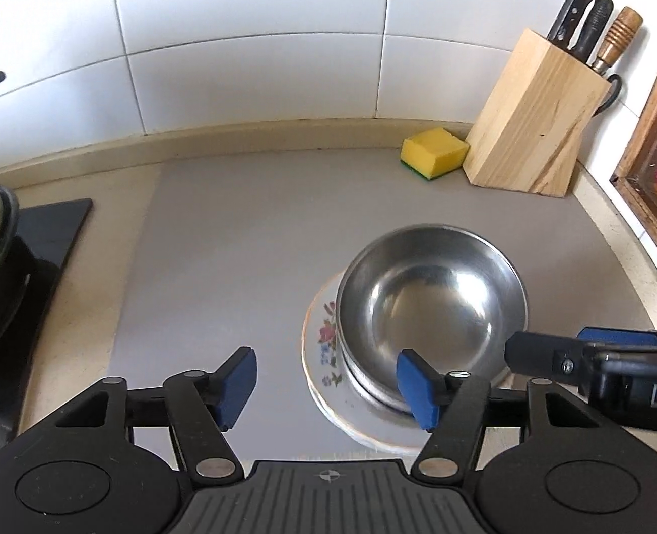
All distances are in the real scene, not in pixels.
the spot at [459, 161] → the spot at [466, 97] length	0.099 m
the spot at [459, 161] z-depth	0.474 m
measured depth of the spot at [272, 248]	0.386 m
